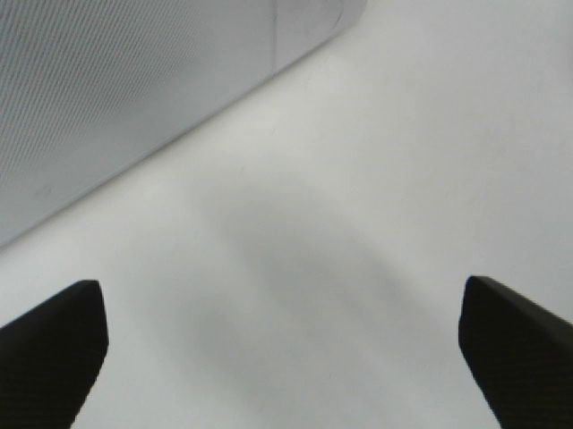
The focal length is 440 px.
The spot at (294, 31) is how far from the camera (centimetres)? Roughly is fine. Roughly 28cm.
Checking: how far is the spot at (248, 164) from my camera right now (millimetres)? Roughly 300mm.
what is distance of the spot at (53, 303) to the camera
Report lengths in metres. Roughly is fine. Roughly 0.10m.
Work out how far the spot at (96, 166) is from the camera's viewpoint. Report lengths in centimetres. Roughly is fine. Roughly 25cm.
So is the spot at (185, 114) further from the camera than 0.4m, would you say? Nope.
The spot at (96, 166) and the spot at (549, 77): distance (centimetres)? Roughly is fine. Roughly 32cm.
